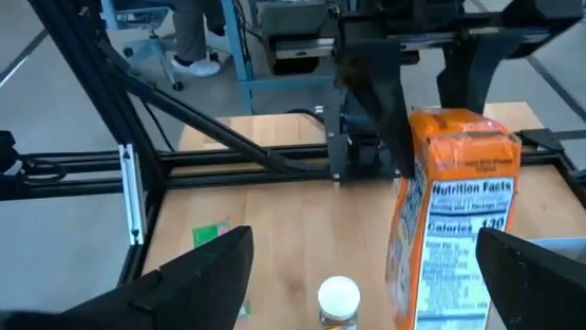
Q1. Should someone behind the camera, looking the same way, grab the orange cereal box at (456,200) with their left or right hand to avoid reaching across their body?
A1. Right.

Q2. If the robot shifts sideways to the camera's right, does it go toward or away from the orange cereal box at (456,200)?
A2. Toward.

